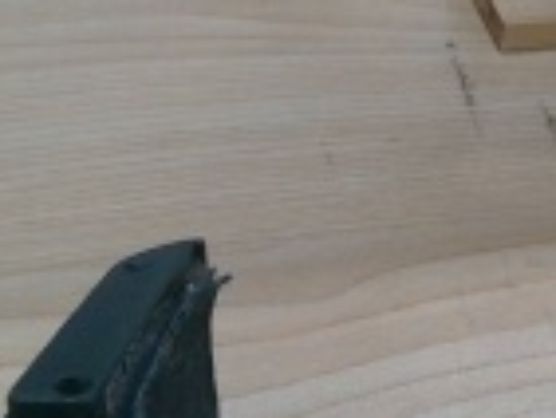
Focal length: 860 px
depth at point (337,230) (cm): 20.9
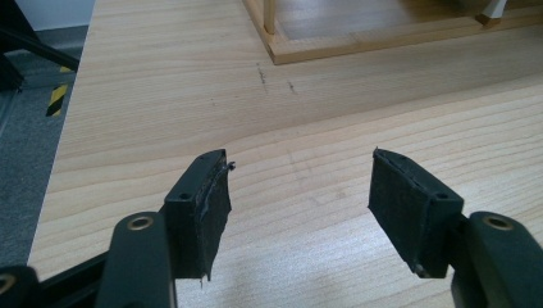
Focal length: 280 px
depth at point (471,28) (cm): 27.8
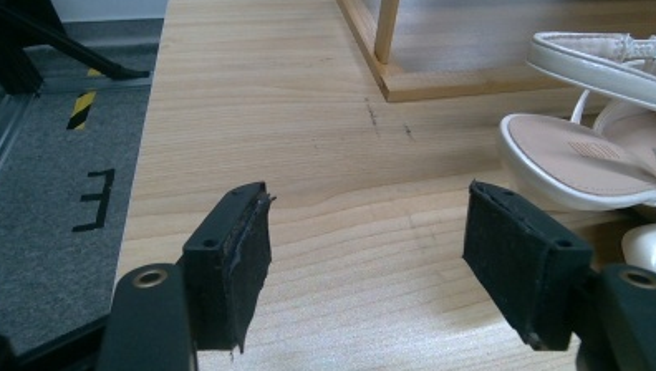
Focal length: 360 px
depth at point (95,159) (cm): 102.5
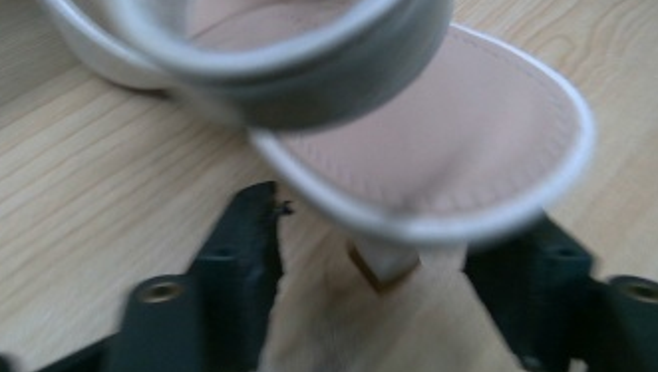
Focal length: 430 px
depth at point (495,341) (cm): 11.8
